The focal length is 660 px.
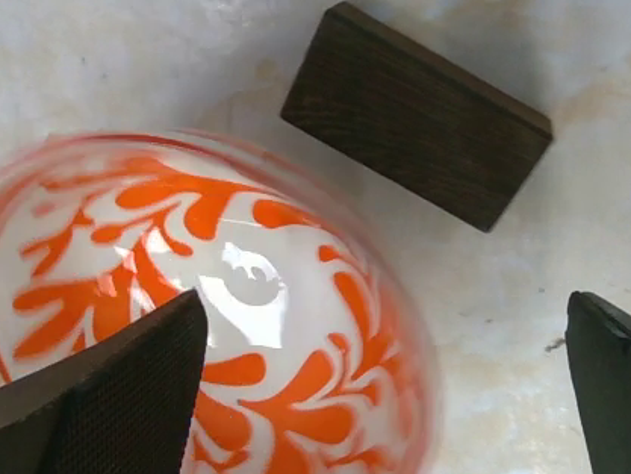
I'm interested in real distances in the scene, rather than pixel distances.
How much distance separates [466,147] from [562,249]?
0.043 metres

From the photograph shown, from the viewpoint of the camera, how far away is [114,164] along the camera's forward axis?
172 mm

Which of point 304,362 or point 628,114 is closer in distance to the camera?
point 628,114

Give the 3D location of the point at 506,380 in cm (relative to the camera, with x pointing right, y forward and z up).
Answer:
(5.8, 19.4, -4.4)

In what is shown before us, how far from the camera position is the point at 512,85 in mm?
154

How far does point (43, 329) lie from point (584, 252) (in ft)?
0.491

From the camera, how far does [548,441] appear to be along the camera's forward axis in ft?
0.654

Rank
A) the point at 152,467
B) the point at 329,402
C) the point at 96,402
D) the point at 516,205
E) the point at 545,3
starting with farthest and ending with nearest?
the point at 329,402 → the point at 516,205 → the point at 545,3 → the point at 152,467 → the point at 96,402

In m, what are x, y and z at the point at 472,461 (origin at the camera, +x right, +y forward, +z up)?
(0.052, 0.212, -0.074)

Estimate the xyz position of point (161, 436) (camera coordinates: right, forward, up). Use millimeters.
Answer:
(-28, 123, -36)

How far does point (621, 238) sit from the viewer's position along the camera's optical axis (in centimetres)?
16.4

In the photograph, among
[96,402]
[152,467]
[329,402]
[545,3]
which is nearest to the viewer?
[96,402]

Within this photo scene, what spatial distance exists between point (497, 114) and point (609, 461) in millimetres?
76

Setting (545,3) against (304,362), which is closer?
(545,3)

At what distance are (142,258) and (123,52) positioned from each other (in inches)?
2.21

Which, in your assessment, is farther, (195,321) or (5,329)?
(5,329)

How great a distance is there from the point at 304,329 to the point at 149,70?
0.271 feet

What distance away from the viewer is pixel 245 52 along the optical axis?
17.0cm

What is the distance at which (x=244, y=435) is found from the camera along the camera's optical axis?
0.192 m

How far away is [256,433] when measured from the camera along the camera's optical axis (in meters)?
0.191

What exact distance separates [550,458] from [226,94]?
14.8cm

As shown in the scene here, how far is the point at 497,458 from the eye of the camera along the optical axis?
0.683 feet

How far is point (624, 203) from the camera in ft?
0.522
